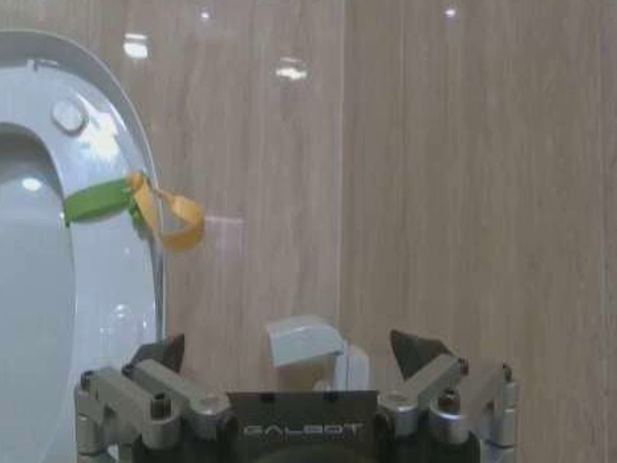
Compute the depth of point column 431, row 135 in camera coordinates. Tell me briefly. -> The depth is 53.1 centimeters.
From this vantage point, how far off is point column 389, row 93? Tell me briefly. -> It's roughly 65.7 centimeters from the lens.
Estimate the distance from the camera to point column 89, row 336. Tell me briefly. -> The camera is 39.6 centimeters from point column 89, row 336.
Does the camera see point column 243, row 419 from a shorter distance than point column 320, row 7? Reply YES or NO. -> YES.
In this picture, how far from the camera is point column 389, row 216? Tell me briefly. -> The depth is 64.5 centimeters.
